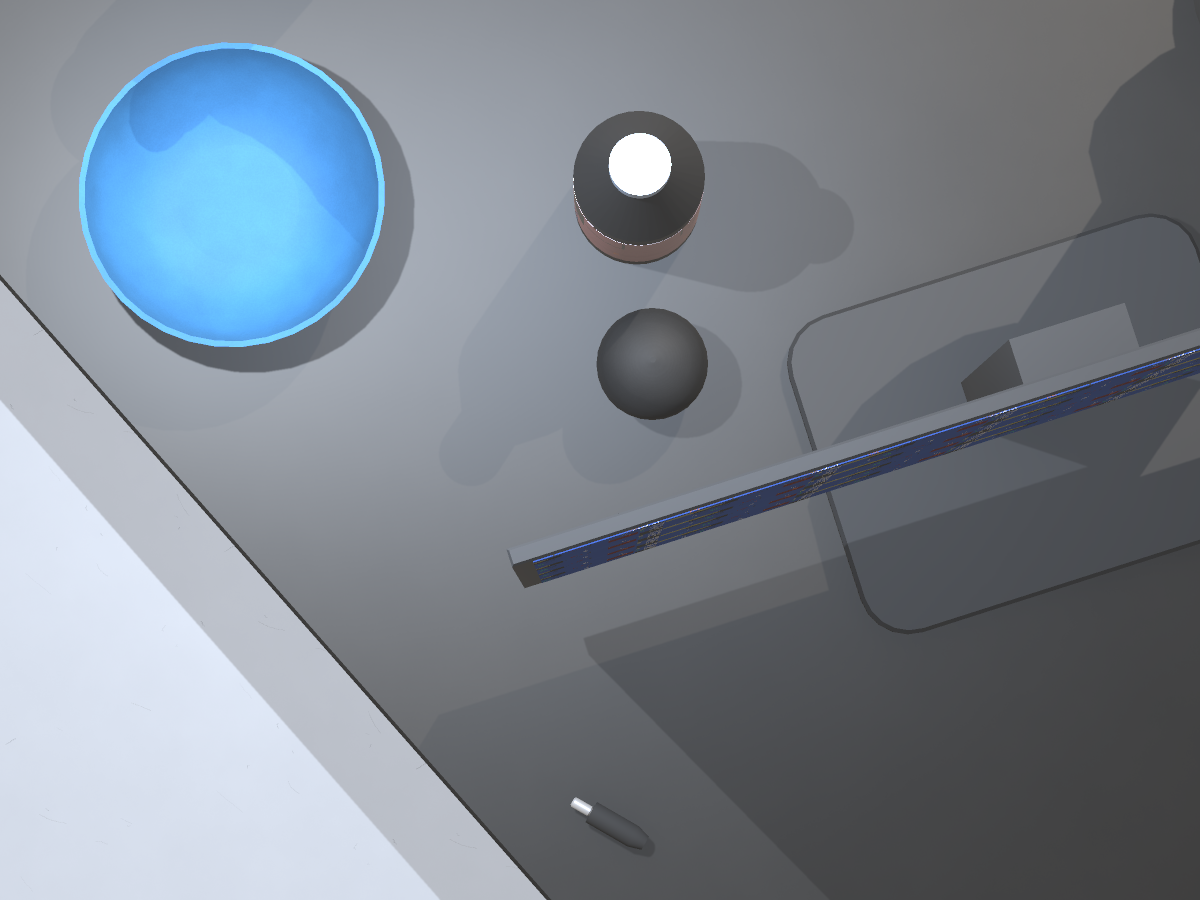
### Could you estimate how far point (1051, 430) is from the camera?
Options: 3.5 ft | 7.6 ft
7.6 ft

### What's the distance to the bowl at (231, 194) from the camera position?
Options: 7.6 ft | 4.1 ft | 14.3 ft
7.6 ft

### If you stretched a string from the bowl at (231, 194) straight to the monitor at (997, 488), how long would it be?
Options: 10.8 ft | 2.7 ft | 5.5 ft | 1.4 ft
1.4 ft

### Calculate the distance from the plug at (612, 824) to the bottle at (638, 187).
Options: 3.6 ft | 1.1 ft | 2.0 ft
1.1 ft

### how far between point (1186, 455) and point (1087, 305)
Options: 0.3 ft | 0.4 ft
0.3 ft

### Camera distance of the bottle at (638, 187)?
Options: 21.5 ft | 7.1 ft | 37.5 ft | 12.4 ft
7.1 ft

